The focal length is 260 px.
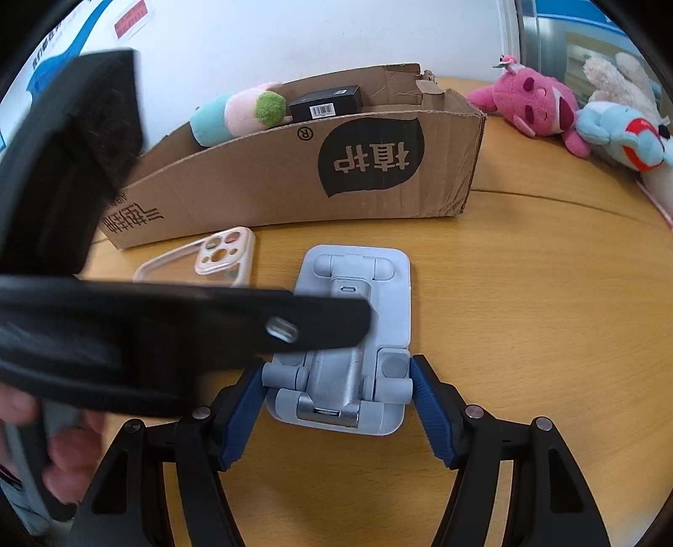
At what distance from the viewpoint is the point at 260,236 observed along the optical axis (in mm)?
207

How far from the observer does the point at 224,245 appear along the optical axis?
0.625 feet

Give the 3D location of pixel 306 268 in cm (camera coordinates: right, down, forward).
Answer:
(-1.7, -1.3, 14.6)

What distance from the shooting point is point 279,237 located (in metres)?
0.201

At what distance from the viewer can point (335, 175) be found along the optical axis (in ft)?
0.508

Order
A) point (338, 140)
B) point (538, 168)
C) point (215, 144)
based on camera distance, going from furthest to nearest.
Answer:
point (215, 144)
point (538, 168)
point (338, 140)

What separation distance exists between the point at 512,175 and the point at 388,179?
0.530 ft

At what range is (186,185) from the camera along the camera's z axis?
0.171m

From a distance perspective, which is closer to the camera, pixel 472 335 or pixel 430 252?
pixel 472 335

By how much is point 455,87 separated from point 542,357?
69.9cm

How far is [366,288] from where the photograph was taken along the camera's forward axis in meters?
0.124

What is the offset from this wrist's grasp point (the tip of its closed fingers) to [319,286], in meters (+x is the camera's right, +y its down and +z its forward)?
(-0.011, -0.039, 0.008)

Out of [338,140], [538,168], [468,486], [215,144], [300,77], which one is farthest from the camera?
[300,77]

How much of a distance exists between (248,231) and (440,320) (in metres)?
0.157

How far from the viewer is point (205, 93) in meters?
0.718

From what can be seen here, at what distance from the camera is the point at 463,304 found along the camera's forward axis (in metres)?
0.135

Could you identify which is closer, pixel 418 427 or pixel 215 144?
pixel 418 427

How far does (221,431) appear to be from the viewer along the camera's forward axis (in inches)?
2.56

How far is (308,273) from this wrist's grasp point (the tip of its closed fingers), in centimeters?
5.2

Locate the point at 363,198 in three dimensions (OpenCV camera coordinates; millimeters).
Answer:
(18, -64, 168)

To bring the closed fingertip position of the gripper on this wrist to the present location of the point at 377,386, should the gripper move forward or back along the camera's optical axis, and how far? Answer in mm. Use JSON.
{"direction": "back", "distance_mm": 30}

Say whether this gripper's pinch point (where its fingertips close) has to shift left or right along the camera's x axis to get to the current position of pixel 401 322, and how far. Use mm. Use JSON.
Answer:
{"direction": "right", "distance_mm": 29}

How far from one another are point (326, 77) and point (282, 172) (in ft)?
1.140

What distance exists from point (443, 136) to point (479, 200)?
0.290ft

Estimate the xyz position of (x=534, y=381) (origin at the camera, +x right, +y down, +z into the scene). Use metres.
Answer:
(0.103, 0.047, 0.100)

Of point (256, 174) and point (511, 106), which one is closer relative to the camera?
point (256, 174)
